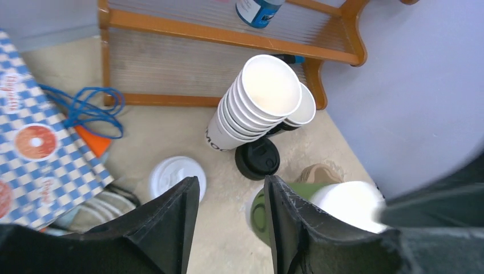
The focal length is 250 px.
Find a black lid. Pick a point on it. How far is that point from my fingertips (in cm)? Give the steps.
Where the fingertips would meet: at (232, 180), depth ≈ 14.8 cm
Black lid: at (257, 160), depth ≈ 47.0 cm
Forward = object depth − fingertip depth = 47.0 − 14.8 = 32.2 cm
Right of the fingertips ≈ 3.1 cm
Down from the fingertips ≈ 1.5 cm
Total distance = √(forward² + right² + down²) = √(32.2² + 3.1² + 1.5²) = 32.4 cm
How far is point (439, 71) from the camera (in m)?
0.48
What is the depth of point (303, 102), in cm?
44.3
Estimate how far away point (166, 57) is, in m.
0.49
